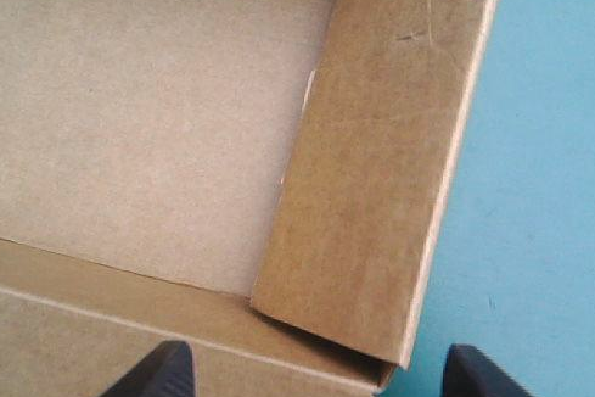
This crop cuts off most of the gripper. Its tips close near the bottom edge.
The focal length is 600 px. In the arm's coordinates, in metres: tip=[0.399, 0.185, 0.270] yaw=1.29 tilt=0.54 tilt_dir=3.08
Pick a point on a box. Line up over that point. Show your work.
Box: pixel (118, 118)
Going straight down, the gripper lands at: (343, 362)
Error right in the picture ≈ -0.127 m
Error up in the picture ≈ 0.118 m
Picture right, in the arm's axes = (cos(yaw), sin(yaw)) = (cos(1.29), sin(1.29)) = (0.277, 0.961)
Picture up, in the arm's axes = (-sin(yaw), cos(yaw)) = (-0.961, 0.277)
Move = error right × picture right + error up × picture up = -0.127 × (0.277, 0.961) + 0.118 × (-0.961, 0.277) = (-0.149, -0.089) m
New position = tip + move = (0.399, 0.185) + (-0.149, -0.089) = (0.250, 0.096) m
Length of the move = √((-0.149)² + (-0.089)²) = 0.174 m
Lined up to begin with (within 0.02 m)? 0.174 ≥ 0.02, so no
